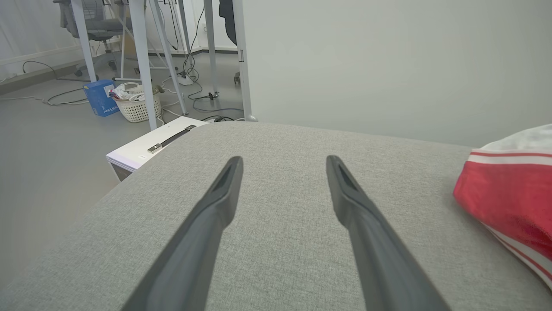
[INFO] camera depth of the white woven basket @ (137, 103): 118.8 centimetres
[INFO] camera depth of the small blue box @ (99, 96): 128.4 centimetres
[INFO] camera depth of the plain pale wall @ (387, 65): 51.6 centimetres
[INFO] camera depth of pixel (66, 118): 136.9 centimetres
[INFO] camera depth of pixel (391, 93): 55.0 centimetres
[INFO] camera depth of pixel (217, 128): 43.3 centimetres
